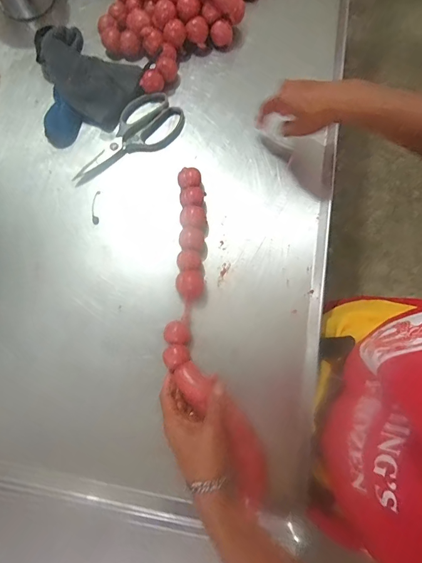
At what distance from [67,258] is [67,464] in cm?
28.6

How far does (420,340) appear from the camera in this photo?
29.5 centimetres

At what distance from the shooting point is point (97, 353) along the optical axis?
1.707ft

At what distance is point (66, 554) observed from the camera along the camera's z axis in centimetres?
46.7

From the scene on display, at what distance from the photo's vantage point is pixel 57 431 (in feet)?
1.618

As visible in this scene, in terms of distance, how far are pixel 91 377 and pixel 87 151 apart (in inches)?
14.07

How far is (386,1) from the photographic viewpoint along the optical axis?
1.548 m

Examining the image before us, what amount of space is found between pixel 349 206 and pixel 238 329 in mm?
1079

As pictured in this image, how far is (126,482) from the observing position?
47.7 centimetres

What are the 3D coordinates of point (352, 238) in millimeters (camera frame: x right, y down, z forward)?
(534, -163, 1416)

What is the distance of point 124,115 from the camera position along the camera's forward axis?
22.85 inches

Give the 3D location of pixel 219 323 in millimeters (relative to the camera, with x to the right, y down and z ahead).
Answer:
(11, 60, 529)

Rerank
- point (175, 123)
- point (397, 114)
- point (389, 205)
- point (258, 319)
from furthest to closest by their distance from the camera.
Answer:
point (389, 205)
point (175, 123)
point (258, 319)
point (397, 114)

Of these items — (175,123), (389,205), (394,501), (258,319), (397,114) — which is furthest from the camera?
(389,205)

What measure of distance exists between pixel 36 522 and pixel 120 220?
1.393 feet

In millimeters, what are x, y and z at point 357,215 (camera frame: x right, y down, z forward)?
(557, -255, 1426)

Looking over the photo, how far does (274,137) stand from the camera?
1.926 ft

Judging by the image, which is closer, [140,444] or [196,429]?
[196,429]

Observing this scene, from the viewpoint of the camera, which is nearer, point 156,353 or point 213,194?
point 156,353

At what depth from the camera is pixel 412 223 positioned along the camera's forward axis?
1.416 meters

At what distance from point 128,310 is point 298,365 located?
0.826 feet

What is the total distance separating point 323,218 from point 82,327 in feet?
1.278

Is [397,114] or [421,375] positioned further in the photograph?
[397,114]
